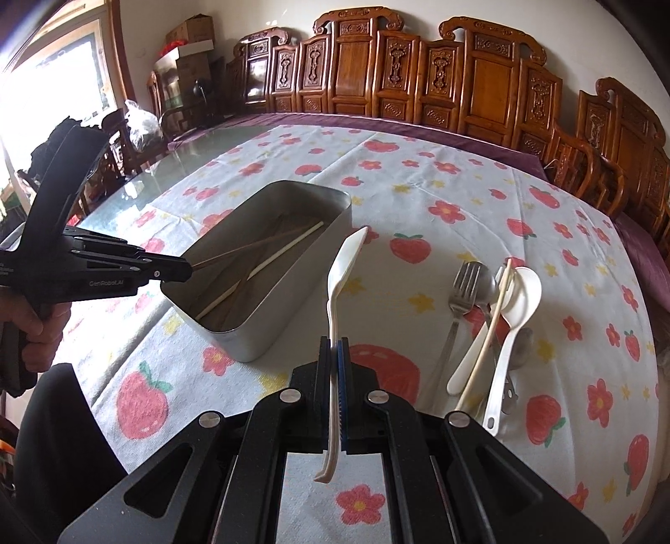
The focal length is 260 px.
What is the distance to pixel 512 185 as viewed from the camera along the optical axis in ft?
1.323

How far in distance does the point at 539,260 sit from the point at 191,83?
213.0cm

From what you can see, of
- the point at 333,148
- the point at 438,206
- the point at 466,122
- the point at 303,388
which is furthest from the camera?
the point at 466,122

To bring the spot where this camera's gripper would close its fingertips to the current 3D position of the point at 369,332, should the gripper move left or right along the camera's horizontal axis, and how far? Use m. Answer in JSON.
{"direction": "right", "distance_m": 0.031}

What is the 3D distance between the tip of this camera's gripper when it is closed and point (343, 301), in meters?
0.124

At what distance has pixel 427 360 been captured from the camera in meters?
0.204

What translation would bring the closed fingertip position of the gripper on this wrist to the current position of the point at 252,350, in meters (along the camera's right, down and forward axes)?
(-0.068, 0.020, 0.073)

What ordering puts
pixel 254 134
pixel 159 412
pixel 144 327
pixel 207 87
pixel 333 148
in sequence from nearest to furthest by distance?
1. pixel 159 412
2. pixel 144 327
3. pixel 333 148
4. pixel 254 134
5. pixel 207 87

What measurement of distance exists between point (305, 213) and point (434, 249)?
174mm

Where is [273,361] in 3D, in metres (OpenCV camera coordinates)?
(-0.052, 0.069, 0.213)

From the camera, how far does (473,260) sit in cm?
27.6

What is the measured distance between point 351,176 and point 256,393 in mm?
370

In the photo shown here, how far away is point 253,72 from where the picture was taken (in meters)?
1.261

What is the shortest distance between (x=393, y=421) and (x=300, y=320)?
17.9cm

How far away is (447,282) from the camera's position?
257 mm

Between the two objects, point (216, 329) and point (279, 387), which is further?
point (216, 329)

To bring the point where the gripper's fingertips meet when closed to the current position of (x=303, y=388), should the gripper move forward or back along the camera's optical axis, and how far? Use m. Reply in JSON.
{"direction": "back", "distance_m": 0.042}

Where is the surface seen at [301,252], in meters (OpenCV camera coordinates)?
(-0.038, -0.034, 0.299)

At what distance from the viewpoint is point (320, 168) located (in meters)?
0.449

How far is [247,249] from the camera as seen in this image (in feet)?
1.013

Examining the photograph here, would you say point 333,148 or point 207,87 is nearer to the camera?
point 333,148

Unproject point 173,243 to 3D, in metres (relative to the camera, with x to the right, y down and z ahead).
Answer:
(-0.245, -0.060, 0.339)

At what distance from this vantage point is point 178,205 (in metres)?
0.420

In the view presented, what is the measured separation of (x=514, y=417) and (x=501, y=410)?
2.9 cm

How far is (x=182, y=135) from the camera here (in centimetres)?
125.1

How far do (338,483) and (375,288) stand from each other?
0.185 meters

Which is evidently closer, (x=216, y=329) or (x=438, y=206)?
(x=216, y=329)
